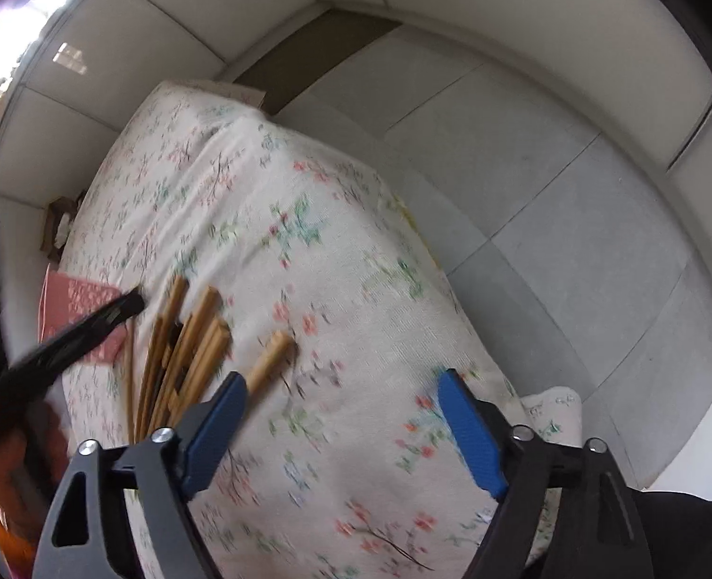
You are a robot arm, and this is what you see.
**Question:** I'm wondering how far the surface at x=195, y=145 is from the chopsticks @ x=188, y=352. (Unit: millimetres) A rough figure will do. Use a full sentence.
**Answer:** Taking depth into account, the chopsticks @ x=188, y=352 and the surface at x=195, y=145 are 208 mm apart.

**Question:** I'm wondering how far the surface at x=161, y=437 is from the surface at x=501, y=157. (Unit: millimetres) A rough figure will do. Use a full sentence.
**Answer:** Taking depth into account, the surface at x=501, y=157 and the surface at x=161, y=437 are 541 mm apart.

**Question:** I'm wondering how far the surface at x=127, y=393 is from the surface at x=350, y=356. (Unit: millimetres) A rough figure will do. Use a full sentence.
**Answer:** Taking depth into account, the surface at x=350, y=356 and the surface at x=127, y=393 are 263 mm apart.

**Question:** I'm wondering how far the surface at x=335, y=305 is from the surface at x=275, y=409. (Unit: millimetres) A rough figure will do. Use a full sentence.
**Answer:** Taking depth into account, the surface at x=275, y=409 and the surface at x=335, y=305 are 67 mm apart.

